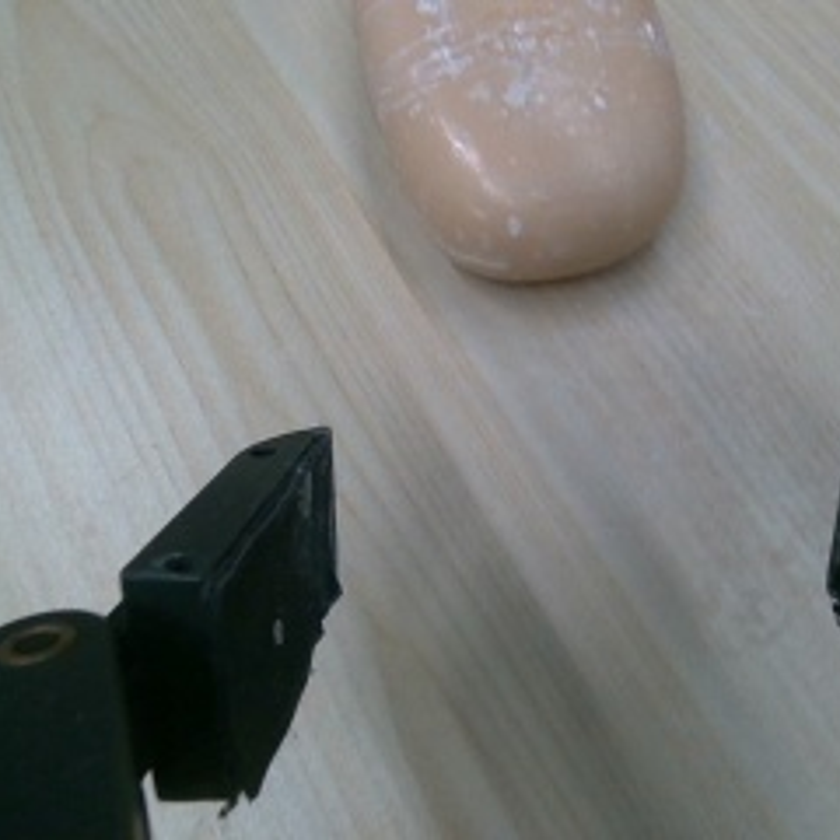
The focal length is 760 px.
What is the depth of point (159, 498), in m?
0.14
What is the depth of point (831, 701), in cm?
13.2
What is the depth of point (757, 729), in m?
0.13
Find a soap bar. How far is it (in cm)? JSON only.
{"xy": [523, 89], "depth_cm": 13.1}
